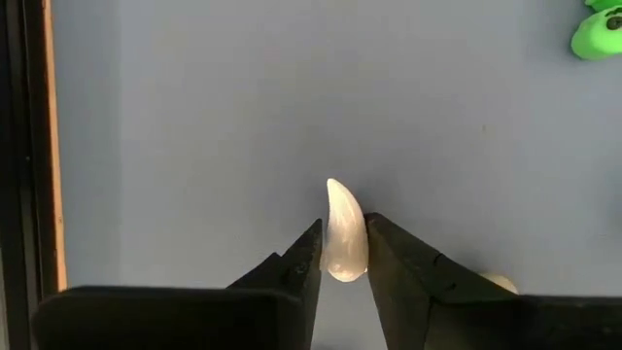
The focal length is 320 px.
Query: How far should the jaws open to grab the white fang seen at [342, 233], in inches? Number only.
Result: 0.5
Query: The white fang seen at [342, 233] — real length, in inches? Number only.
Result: 1.2
